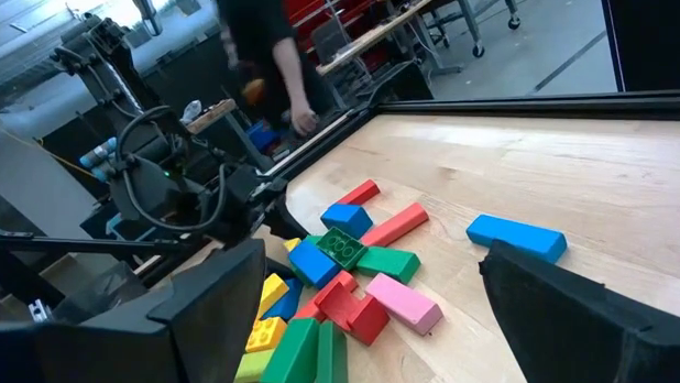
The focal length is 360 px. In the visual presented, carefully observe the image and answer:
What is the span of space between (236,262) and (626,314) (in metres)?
0.080

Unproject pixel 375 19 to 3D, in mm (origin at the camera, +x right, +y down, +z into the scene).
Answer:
(449, -2155, 4433)

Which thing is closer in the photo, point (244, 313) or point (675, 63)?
point (244, 313)

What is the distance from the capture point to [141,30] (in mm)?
4205

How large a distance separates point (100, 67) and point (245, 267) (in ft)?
1.699

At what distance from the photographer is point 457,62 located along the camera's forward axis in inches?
149.80

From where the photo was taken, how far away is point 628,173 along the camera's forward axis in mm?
284

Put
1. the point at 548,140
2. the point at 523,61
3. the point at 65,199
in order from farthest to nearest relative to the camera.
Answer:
the point at 65,199 > the point at 523,61 > the point at 548,140

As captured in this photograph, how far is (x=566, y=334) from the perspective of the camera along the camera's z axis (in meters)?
0.072

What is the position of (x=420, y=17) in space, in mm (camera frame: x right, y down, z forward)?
(825, -1777, 3599)

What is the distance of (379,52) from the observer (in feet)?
14.142

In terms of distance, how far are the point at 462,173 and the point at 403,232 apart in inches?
4.29

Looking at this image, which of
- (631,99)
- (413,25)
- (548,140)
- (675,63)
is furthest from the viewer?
(413,25)

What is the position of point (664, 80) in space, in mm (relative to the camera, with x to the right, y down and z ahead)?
(1099, -375, 1182)

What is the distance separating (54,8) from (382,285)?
15.597ft

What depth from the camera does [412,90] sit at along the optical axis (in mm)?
2745

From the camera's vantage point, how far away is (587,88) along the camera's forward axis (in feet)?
6.673

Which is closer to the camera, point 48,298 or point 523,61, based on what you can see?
point 48,298

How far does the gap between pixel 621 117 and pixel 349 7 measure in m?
4.591

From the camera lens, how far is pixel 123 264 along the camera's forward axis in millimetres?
649

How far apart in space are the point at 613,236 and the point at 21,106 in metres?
5.525

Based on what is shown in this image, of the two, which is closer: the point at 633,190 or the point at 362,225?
the point at 633,190

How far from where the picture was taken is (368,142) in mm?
690
